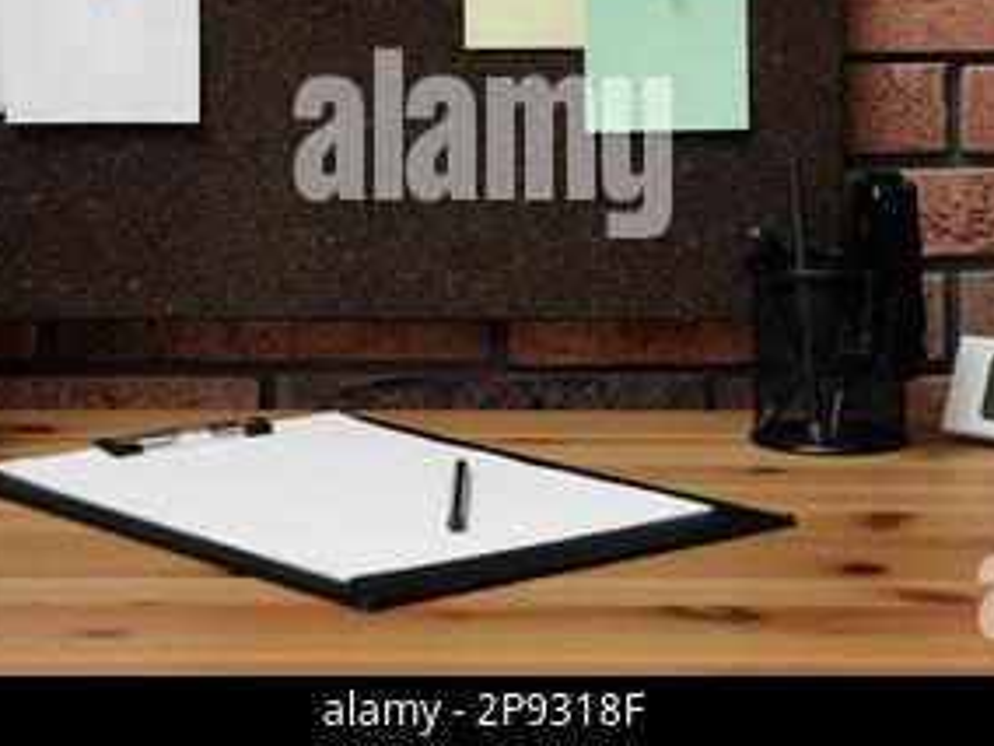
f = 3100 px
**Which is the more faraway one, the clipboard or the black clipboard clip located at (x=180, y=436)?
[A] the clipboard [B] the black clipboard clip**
B

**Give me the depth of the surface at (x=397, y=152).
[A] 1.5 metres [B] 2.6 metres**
A

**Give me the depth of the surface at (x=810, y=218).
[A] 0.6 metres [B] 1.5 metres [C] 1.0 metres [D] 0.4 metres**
B

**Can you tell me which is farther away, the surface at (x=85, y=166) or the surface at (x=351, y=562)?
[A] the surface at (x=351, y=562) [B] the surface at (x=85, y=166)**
B

